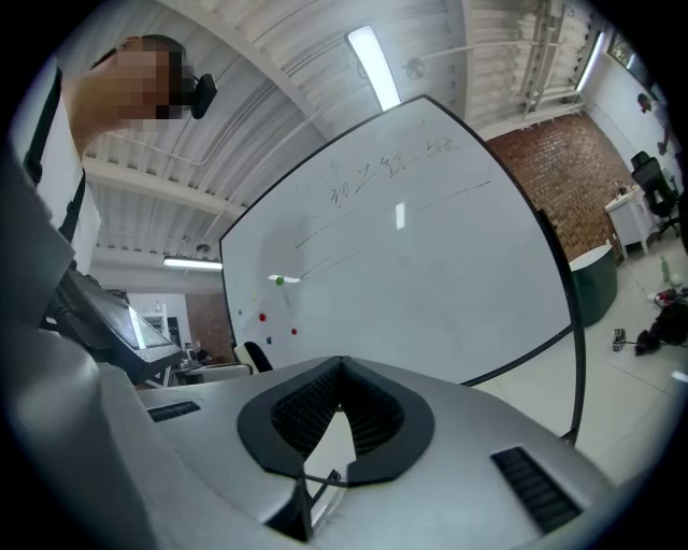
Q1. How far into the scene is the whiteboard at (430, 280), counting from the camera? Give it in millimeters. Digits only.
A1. 367

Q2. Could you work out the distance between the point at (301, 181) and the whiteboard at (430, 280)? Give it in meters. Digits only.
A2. 0.578

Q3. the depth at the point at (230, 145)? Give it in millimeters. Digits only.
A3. 1183

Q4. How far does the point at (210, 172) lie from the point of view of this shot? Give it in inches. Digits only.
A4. 52.7

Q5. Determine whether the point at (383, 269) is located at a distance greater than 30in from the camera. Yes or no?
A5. no

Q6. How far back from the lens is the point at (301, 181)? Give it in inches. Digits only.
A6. 22.8

